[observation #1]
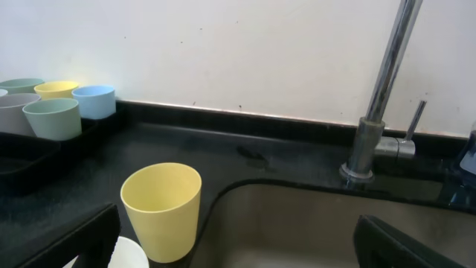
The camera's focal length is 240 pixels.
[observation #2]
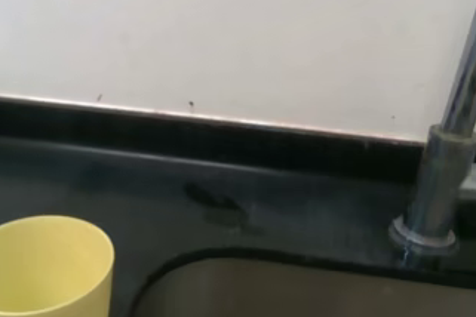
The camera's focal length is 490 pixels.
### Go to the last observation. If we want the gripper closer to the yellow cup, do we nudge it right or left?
left

